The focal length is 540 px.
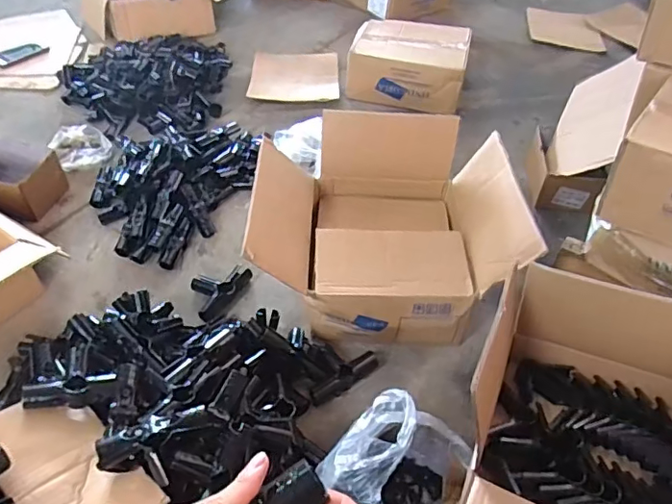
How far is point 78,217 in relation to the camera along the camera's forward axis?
1159 millimetres

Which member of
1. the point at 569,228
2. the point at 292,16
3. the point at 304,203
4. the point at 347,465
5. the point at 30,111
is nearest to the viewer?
the point at 347,465

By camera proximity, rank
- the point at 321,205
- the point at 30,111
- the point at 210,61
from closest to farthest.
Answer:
the point at 321,205 → the point at 30,111 → the point at 210,61

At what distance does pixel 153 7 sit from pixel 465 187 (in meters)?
1.23

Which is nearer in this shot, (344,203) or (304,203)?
(304,203)

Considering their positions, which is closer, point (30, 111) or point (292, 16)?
point (30, 111)

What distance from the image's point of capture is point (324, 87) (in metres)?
1.63

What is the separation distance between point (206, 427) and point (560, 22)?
215.7cm

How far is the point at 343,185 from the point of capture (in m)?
1.12

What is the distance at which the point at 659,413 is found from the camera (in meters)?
0.76

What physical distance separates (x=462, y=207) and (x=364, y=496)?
0.59 metres

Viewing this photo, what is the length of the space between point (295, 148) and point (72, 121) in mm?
631

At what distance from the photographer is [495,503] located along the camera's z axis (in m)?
0.60

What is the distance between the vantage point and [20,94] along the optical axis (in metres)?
1.52

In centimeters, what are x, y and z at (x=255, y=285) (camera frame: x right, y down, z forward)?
(-16.3, 6.7, 107.4)

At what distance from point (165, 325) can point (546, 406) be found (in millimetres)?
618

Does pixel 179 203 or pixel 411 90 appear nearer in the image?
pixel 179 203

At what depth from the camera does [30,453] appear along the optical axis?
67.4 centimetres

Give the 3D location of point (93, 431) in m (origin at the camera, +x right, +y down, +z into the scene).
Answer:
(-0.331, 0.245, 0.725)

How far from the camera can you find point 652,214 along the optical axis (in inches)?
31.50

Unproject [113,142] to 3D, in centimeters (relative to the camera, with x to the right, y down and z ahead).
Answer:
(-55.1, -27.0, 132.8)

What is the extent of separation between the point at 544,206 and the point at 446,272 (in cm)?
48.5

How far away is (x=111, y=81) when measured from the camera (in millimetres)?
1469
